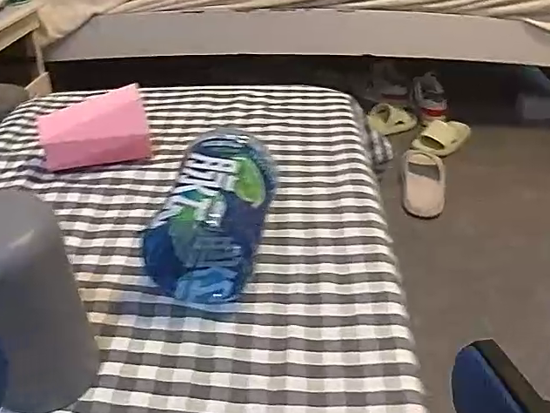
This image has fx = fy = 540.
Input: Depth to the blue lime-drink bottle seen at x=200, y=241, please.
Output: It's roughly 29.5cm from the lens.
Input: Quick check: width of the pink block seen at x=99, y=131?
Output: Probably around 5.9cm.
Input: How wide is the blue lime-drink bottle seen at x=200, y=241 from the gripper's point of view?
Output: 5.8cm or so.
Input: Estimate which is larger: the blue lime-drink bottle seen at x=200, y=241 or the pink block seen at x=99, y=131.
Output: The blue lime-drink bottle is physically larger.
Input: Give the depth of the pink block seen at x=99, y=131 relative to the camera.
Output: Looks like 45.3cm.
